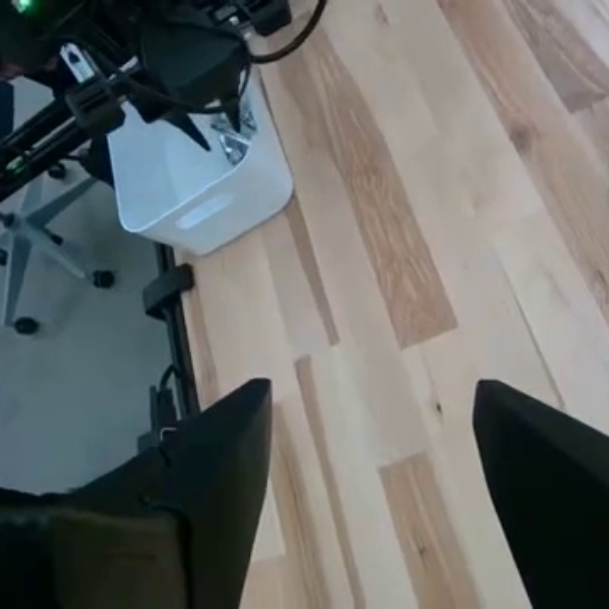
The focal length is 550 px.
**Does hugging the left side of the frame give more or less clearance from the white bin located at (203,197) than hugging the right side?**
Less.

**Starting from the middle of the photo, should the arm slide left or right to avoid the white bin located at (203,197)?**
Right.

